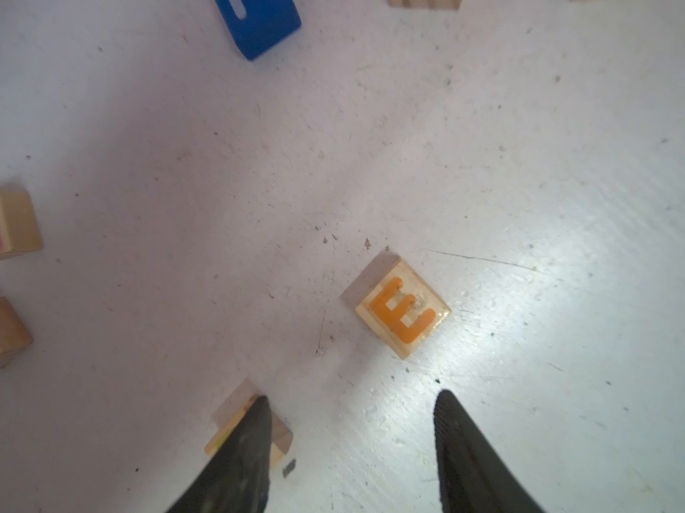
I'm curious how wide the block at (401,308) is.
To fit around the block at (401,308), the fingers should spread 29 mm.
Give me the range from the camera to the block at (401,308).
The z-distance from the camera to the block at (401,308) is 122 mm.
